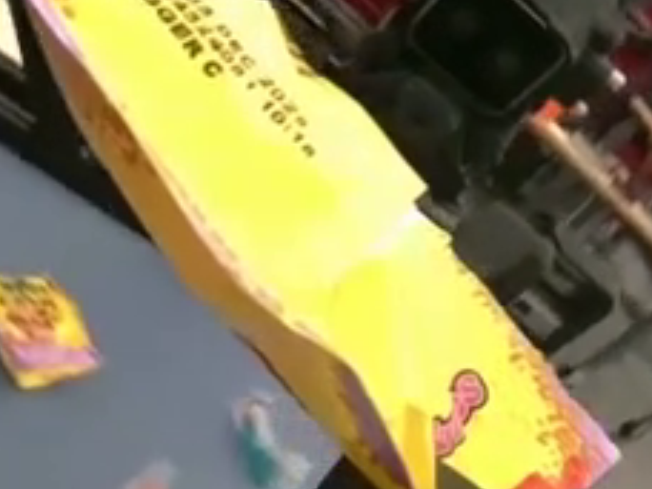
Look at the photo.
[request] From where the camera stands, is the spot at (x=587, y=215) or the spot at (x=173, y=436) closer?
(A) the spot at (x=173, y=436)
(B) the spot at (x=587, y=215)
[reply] (A) the spot at (x=173, y=436)
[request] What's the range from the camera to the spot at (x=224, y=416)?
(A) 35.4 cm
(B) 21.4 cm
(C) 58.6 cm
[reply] (C) 58.6 cm
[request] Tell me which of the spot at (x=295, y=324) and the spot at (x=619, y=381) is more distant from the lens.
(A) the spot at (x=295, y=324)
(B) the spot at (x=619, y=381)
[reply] (B) the spot at (x=619, y=381)
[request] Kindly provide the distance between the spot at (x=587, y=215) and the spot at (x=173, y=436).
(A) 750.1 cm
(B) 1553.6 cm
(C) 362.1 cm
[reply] (C) 362.1 cm
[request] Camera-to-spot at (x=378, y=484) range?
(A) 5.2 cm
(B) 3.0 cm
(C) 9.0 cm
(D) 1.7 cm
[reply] (C) 9.0 cm
